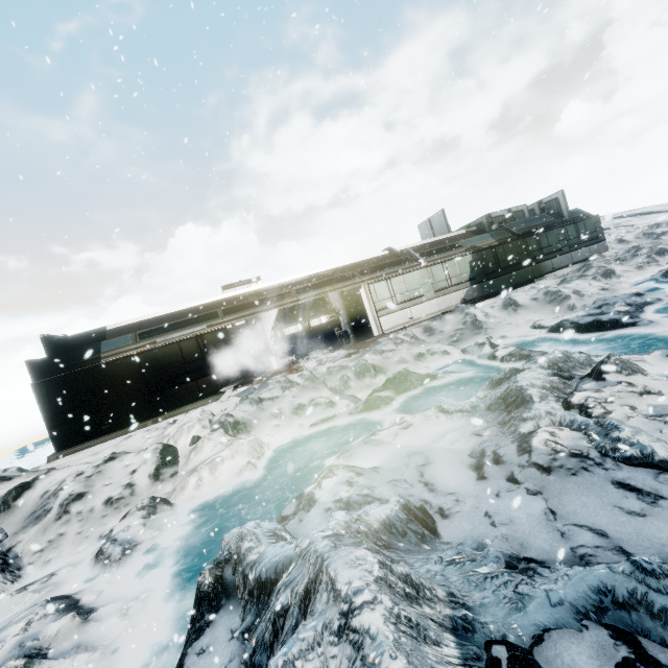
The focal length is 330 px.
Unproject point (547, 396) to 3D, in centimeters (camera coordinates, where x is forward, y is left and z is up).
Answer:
(563, -360, -105)

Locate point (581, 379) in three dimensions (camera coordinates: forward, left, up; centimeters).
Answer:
(630, -468, -86)

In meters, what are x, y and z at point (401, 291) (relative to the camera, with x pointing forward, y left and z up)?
(17.45, -3.52, 2.21)

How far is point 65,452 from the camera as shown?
12.0 meters

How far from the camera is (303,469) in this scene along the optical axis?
23.8 feet

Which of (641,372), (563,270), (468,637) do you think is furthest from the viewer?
(563,270)

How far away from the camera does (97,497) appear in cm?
755

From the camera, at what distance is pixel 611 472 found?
3.67 metres

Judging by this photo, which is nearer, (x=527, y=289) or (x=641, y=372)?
(x=641, y=372)

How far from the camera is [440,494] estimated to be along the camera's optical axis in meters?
4.43

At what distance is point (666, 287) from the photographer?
13320 mm

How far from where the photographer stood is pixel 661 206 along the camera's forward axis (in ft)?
159

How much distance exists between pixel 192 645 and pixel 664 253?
24354 millimetres

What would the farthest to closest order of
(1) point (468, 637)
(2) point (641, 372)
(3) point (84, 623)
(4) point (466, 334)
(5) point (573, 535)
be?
1. (4) point (466, 334)
2. (2) point (641, 372)
3. (3) point (84, 623)
4. (5) point (573, 535)
5. (1) point (468, 637)

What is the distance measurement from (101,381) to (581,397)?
1514 centimetres

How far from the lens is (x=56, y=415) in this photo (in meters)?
12.5

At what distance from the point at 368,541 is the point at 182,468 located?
6788mm

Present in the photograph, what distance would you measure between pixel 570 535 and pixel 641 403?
292cm

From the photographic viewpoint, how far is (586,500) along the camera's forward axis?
3.50 m

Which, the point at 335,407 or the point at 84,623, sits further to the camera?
the point at 335,407

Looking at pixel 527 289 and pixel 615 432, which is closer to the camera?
pixel 615 432

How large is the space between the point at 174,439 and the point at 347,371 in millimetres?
5802

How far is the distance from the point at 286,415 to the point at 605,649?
8.65 metres
